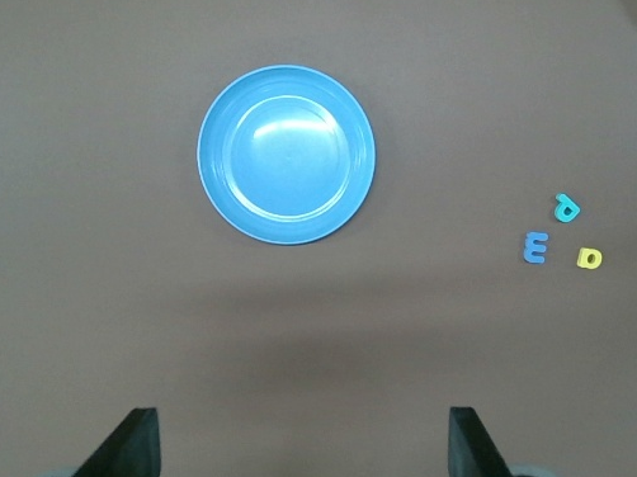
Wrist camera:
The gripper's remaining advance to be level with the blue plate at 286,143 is 409 mm.
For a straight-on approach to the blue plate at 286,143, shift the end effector 48 mm to the left and 128 mm up.
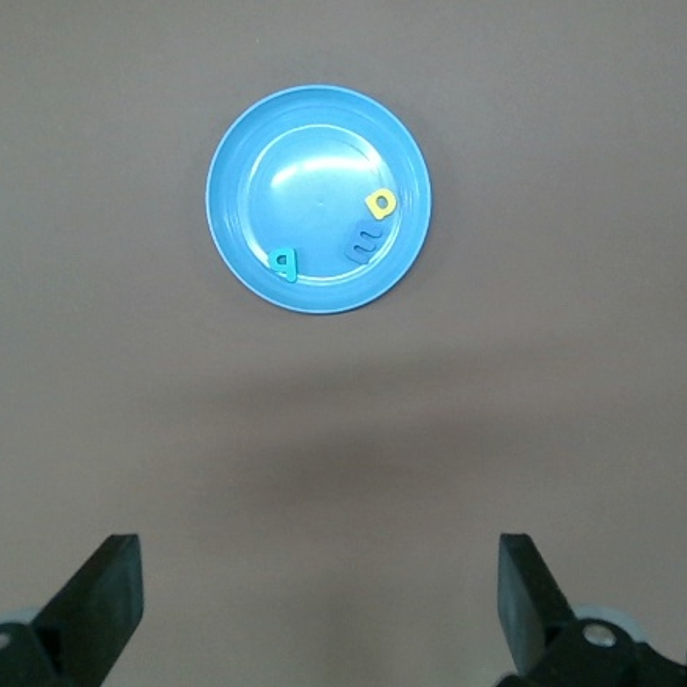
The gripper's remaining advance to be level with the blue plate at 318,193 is 397 mm.
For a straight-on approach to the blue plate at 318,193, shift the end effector 28 mm to the left and 141 mm up.
